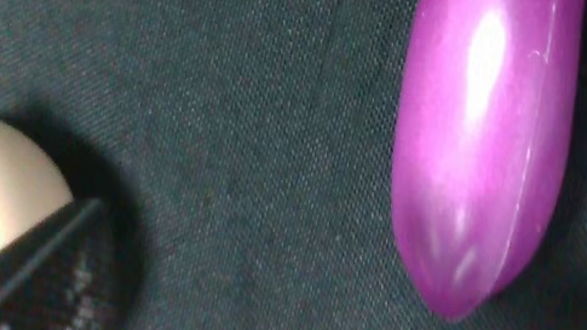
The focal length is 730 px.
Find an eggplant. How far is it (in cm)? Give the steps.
Location: (504, 70)
Endpoints: (414, 14), (580, 52)
Size in pixels = √((580 - 414)² + (52 - 14)²) = 170 px
Actual size ≈ 4.6 cm
Distance from the camera = focal length × actual size / size in pixels = 730 × 4.6 / 170 = 19.8 cm
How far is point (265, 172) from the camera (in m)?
0.246
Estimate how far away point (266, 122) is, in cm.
24.4
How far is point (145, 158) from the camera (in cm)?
25.1
